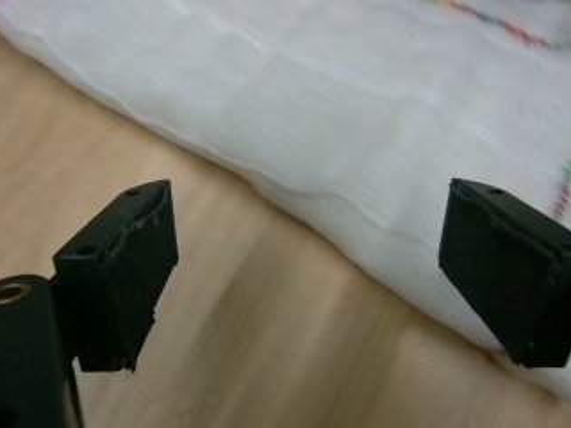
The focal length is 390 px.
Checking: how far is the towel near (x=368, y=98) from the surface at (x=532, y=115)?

6.5 centimetres

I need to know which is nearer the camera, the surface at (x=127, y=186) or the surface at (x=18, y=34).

The surface at (x=127, y=186)

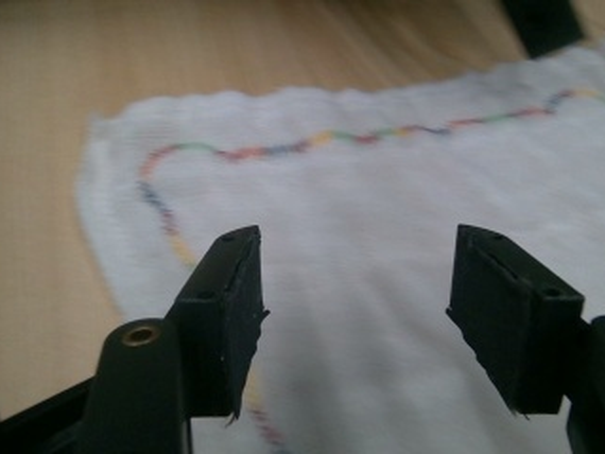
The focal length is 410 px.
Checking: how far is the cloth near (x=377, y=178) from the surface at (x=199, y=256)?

7.6 centimetres

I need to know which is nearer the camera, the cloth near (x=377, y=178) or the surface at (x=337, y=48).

The cloth near (x=377, y=178)

